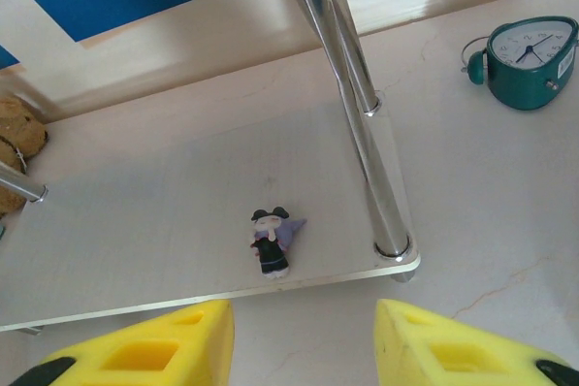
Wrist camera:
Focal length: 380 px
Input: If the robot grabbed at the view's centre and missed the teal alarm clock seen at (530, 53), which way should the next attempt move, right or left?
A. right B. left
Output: A.
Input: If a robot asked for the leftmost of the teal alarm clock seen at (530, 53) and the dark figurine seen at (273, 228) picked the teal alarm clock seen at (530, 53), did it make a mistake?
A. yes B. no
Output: A.
